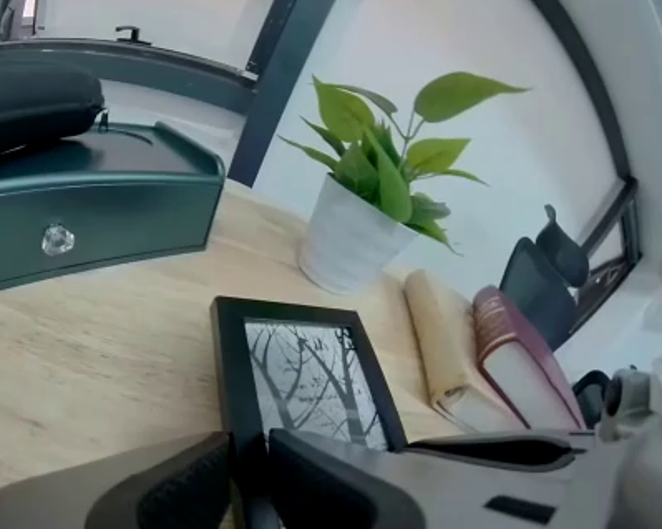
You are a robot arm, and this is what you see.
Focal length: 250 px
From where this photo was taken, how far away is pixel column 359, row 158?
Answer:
Looks like 19.9 cm.
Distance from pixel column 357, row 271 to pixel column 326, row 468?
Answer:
Around 19.3 cm, point to point.
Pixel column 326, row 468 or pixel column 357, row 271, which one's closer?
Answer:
Should be pixel column 326, row 468.
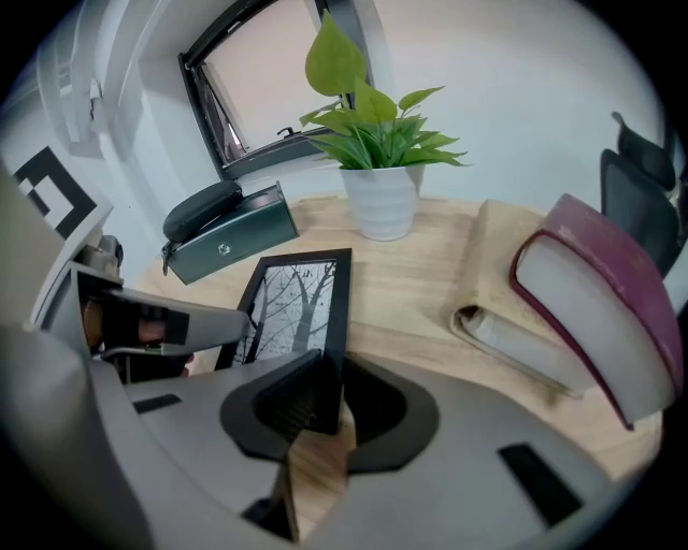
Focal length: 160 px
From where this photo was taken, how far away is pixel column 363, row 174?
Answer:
Looks like 14.9 cm.
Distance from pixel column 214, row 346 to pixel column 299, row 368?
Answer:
Around 6.5 cm, point to point.
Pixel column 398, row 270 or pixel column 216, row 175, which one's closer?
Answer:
Should be pixel column 398, row 270.
